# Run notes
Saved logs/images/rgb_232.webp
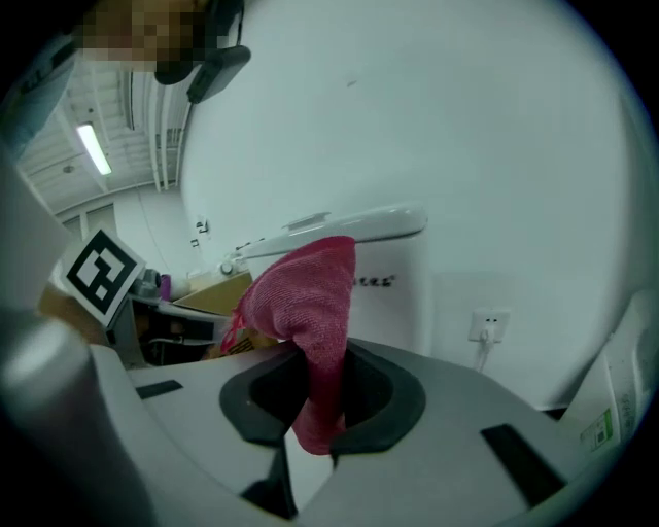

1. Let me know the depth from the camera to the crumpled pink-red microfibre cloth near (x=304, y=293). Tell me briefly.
About 91 mm.
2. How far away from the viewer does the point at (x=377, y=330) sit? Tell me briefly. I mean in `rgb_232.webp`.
165 mm or so.
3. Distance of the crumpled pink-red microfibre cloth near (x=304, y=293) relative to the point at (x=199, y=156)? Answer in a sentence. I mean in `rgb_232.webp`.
I'd say 1916 mm.
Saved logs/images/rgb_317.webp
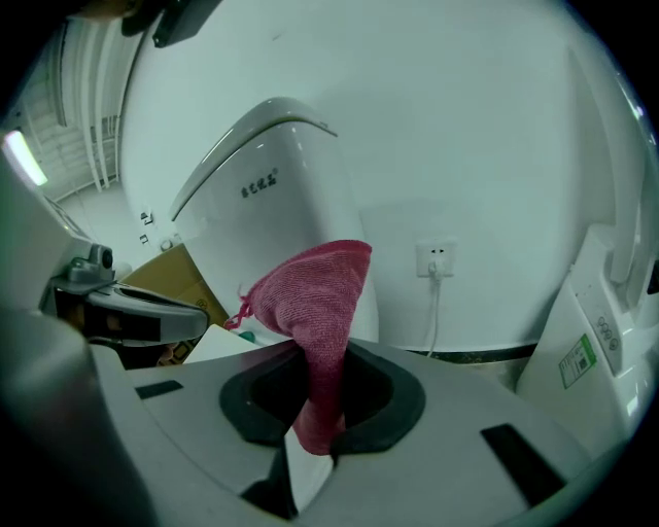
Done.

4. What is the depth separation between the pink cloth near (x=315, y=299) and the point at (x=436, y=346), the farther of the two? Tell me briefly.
315 mm, approximately.
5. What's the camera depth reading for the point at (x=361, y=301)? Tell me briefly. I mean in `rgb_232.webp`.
About 165 mm from the camera.
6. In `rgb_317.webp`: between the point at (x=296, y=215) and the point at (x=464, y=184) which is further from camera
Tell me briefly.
Probably the point at (x=464, y=184).
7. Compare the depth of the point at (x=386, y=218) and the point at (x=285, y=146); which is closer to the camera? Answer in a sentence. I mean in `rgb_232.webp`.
That's the point at (x=386, y=218).
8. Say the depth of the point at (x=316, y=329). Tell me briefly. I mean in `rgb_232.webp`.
Estimated at 82 mm.
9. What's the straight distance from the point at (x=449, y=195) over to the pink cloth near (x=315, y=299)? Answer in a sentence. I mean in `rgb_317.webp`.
I get 311 mm.
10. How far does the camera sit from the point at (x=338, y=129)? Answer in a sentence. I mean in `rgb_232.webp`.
Its depth is about 315 mm.
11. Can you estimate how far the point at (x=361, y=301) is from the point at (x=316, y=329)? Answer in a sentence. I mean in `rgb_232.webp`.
My estimate is 94 mm.
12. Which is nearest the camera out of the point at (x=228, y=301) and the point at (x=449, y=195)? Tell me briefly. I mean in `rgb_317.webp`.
Closer: the point at (x=449, y=195)
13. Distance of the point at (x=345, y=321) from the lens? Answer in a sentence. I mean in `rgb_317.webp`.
It's about 91 mm away.
